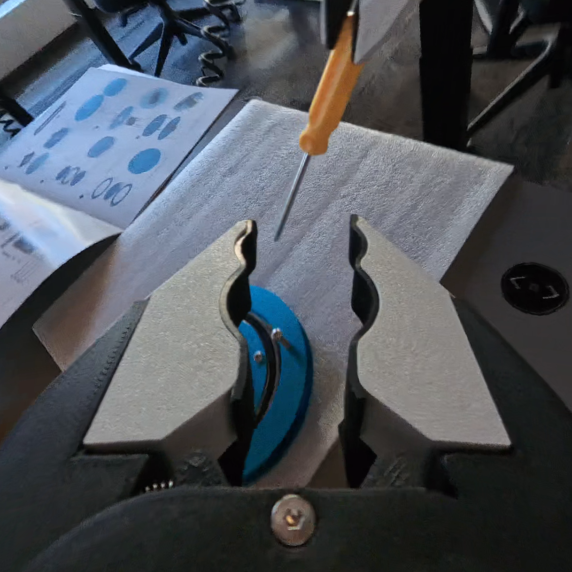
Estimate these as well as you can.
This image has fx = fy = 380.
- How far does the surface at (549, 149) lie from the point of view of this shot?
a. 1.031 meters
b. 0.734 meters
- a
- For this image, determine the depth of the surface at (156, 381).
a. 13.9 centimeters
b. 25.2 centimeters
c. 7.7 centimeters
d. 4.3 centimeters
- c
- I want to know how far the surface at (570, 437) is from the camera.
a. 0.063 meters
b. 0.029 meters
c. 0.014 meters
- a
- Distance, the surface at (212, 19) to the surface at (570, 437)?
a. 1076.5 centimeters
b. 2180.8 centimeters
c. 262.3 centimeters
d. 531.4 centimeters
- c
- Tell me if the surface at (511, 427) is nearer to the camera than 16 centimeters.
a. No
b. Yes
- b
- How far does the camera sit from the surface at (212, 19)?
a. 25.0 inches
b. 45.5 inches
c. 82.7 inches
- c
